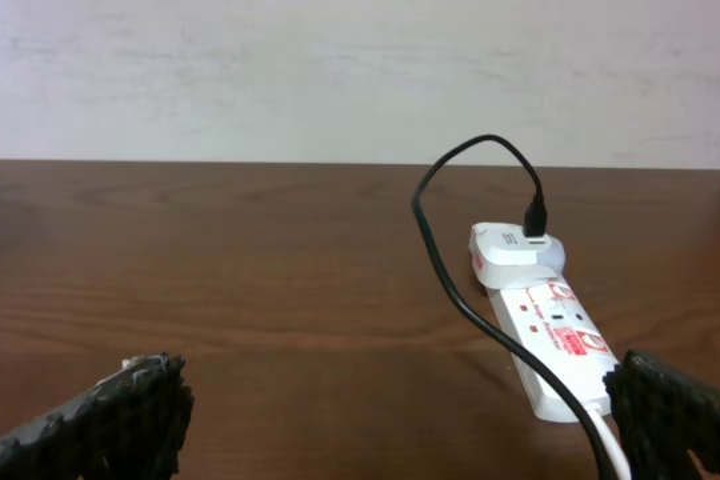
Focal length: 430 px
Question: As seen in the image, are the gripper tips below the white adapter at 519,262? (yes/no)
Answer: yes

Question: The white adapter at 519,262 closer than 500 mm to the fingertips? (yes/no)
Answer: yes

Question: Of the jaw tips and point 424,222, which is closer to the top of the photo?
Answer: point 424,222

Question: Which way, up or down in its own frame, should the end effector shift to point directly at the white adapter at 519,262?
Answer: down

